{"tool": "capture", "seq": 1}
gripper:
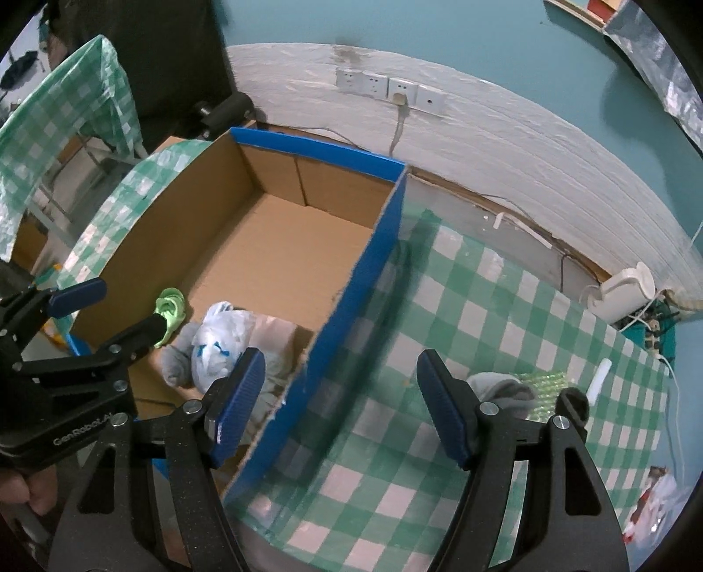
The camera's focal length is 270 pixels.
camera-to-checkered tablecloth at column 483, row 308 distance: 271 mm.
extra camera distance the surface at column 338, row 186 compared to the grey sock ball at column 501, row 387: 87 mm.
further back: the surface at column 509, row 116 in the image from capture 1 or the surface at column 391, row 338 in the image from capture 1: The surface at column 509, row 116 in the image from capture 1.
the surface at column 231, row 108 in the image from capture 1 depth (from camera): 787 mm.
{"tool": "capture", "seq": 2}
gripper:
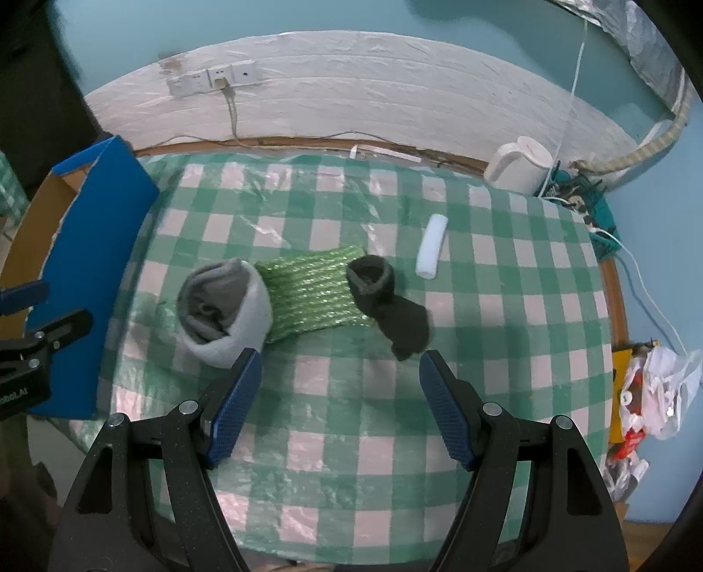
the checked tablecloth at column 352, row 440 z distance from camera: 203 mm.
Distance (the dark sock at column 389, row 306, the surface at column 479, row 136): 763 mm.
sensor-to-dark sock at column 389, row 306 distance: 218 mm.
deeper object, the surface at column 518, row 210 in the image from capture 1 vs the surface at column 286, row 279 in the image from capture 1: The surface at column 518, row 210 in the image from capture 1.
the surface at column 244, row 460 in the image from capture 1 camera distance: 122 mm.
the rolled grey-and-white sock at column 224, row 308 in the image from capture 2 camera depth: 184 mm.
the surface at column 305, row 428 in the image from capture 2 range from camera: 207 mm.
